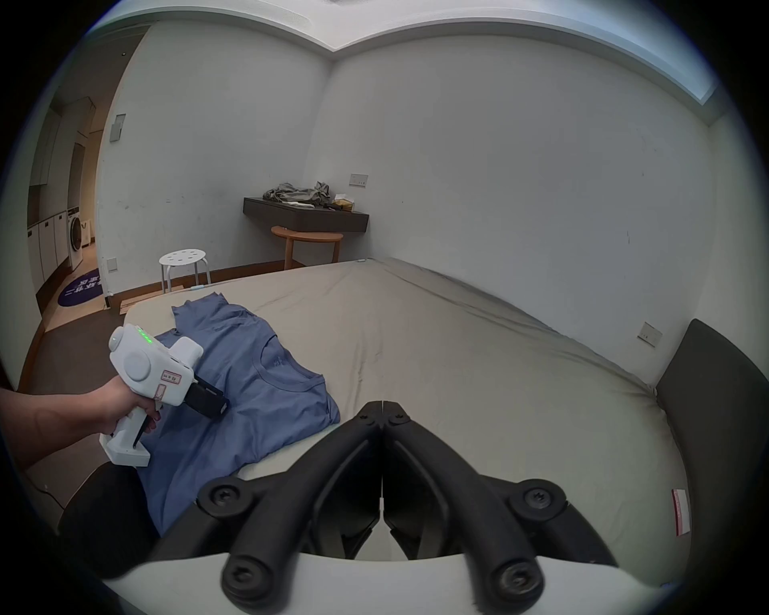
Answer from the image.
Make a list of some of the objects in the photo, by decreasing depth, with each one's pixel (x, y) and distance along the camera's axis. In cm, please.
gray crumpled cloth: [319, 196], 156.6 cm
dark floating desk: [272, 214], 134.1 cm
wooden stool: [290, 236], 110.2 cm
blue t-shirt: [276, 402], 36.2 cm

